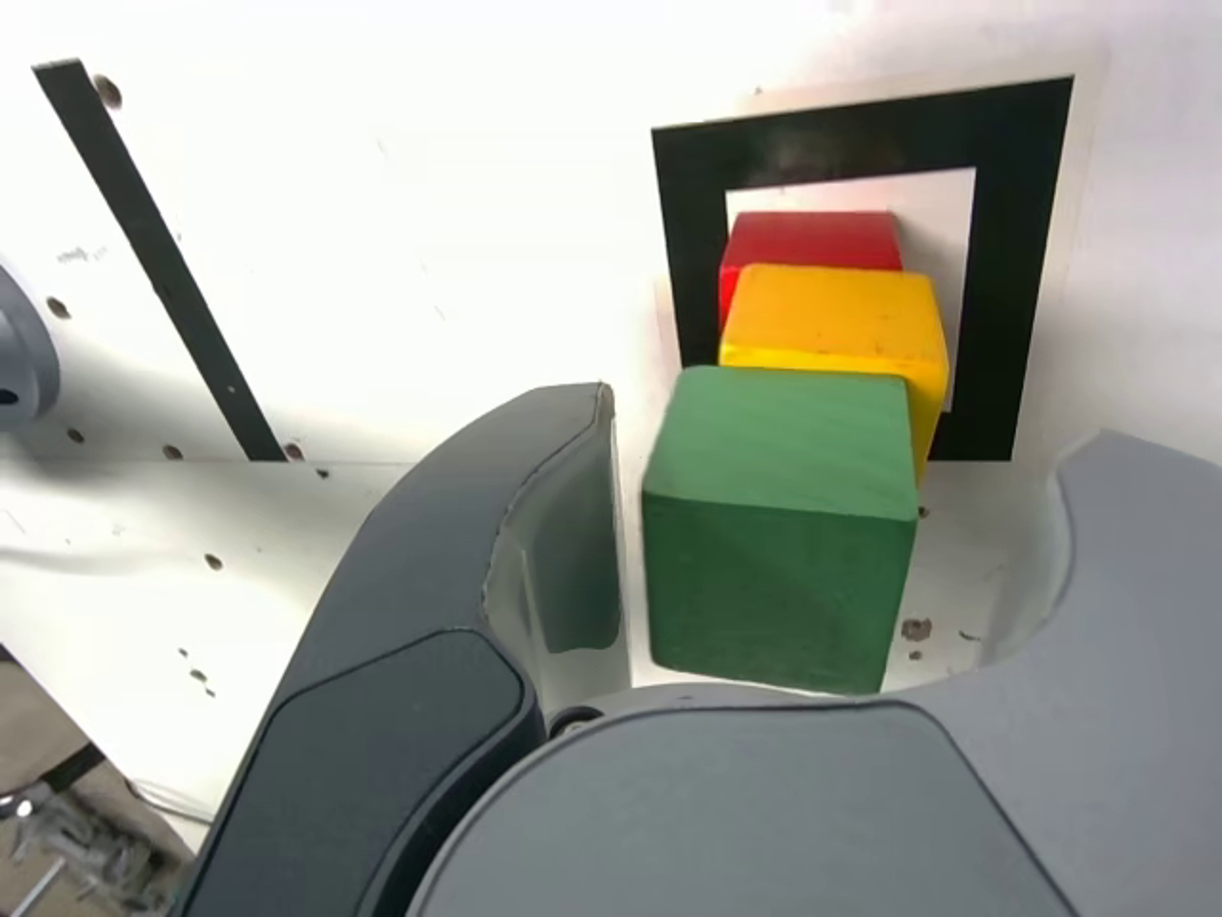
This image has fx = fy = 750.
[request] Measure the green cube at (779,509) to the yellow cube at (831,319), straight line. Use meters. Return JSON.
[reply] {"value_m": 0.054}
